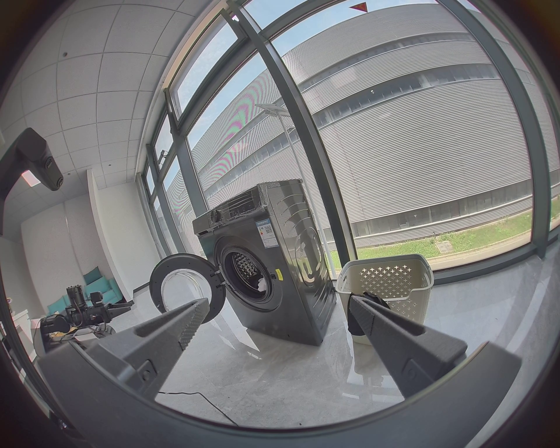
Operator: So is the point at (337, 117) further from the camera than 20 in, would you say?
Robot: Yep.
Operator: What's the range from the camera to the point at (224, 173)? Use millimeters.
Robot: 1432 mm, roughly.
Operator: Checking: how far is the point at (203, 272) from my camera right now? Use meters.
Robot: 0.81 m, roughly.
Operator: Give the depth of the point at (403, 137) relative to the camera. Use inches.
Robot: 23 in, roughly.
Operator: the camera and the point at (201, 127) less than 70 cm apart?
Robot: Nope.
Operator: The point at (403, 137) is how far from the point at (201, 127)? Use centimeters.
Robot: That's roughly 188 cm.
